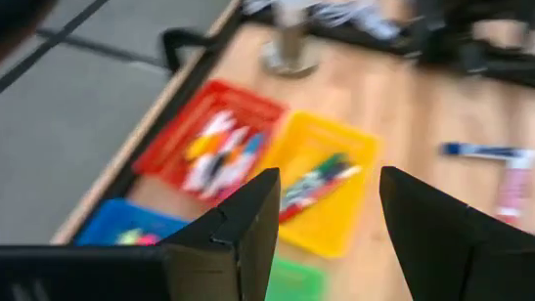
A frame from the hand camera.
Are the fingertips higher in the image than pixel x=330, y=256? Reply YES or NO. YES
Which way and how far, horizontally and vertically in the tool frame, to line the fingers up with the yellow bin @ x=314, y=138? right by 2 millimetres, down by 101 millimetres
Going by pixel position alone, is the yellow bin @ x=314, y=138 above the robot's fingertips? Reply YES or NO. YES
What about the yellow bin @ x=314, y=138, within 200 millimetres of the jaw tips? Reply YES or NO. NO
